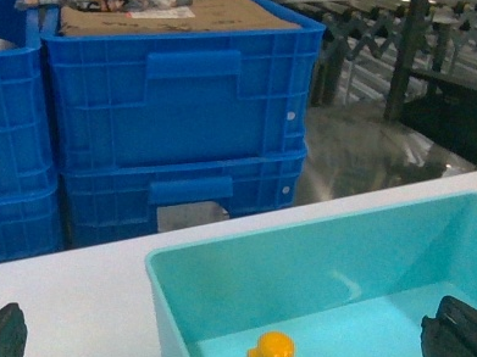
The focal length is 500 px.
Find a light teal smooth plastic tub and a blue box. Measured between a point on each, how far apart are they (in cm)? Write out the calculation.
Light teal smooth plastic tub: at (349, 283), depth ≈ 44.3 cm
Blue box: at (143, 100), depth ≈ 55.9 cm
Gap in the image plane ≈ 27.1 cm
Depth gap = 55.9 − 44.3 = 11.6 cm
Total distance = √(gap in the image plane² + depth gap²) = √(27.1² + 11.6²) = 29.5 cm
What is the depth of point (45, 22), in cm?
59.0
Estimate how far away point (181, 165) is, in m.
0.612
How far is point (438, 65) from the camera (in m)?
1.788
